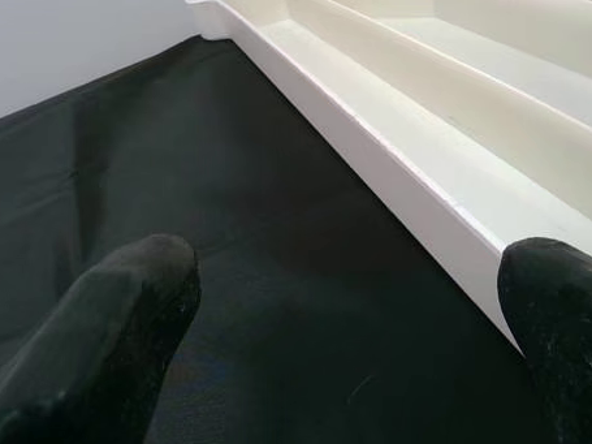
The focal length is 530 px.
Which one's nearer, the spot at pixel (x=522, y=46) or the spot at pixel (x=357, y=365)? the spot at pixel (x=357, y=365)
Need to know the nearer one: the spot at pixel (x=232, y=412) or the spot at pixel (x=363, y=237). the spot at pixel (x=232, y=412)
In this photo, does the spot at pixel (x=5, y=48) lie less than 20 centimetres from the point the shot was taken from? no
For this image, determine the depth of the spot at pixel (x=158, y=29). 42.1 centimetres
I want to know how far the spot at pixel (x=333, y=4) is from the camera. 30.6 centimetres
